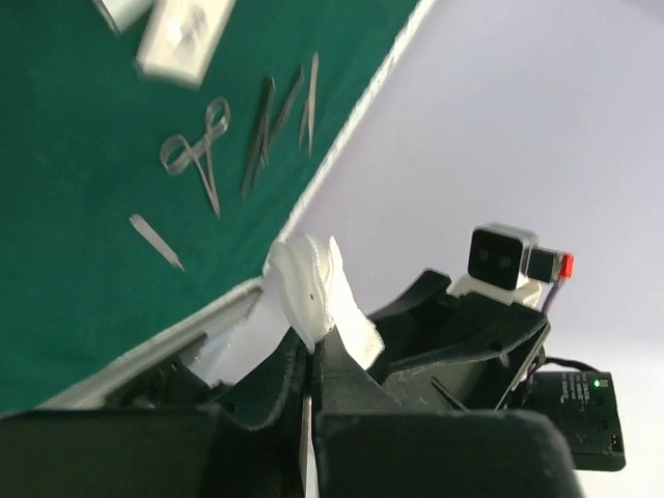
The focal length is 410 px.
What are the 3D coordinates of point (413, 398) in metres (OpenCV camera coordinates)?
(0.037, 0.073, 0.202)

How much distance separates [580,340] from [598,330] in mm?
32

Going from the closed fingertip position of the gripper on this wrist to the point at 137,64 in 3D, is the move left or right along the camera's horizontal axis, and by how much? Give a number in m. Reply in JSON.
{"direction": "left", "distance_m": 0.096}

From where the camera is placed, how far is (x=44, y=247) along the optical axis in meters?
0.229

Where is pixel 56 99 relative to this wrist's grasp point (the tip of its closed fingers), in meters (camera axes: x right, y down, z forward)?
(-0.119, -0.094, 0.032)

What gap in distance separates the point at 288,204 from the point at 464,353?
0.430 m

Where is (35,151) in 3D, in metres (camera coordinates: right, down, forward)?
(-0.143, -0.047, 0.188)

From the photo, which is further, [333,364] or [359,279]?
[359,279]

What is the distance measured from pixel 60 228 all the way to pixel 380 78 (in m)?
0.516

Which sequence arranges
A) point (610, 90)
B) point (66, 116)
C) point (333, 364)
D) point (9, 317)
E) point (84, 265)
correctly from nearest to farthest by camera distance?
point (333, 364), point (66, 116), point (9, 317), point (84, 265), point (610, 90)

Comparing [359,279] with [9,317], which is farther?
[359,279]

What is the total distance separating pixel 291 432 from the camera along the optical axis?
0.074 meters

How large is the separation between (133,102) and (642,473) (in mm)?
912

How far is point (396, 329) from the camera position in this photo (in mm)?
261

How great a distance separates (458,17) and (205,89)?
0.544 metres

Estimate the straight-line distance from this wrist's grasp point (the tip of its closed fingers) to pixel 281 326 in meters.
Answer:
0.697

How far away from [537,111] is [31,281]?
689 mm

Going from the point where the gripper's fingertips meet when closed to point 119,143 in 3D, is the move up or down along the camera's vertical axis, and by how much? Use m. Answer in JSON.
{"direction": "up", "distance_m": 0.087}

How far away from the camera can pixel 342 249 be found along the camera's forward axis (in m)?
0.758

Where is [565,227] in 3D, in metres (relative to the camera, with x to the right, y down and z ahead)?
(0.374, -0.040, 0.660)

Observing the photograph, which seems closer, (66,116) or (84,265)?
(66,116)

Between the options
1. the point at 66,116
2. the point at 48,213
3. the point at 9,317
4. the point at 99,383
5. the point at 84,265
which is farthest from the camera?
the point at 99,383

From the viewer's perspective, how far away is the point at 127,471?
3.0 centimetres

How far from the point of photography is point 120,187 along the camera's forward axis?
10.03 inches

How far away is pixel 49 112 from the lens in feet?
0.595

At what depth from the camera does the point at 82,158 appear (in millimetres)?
214

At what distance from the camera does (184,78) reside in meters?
0.243
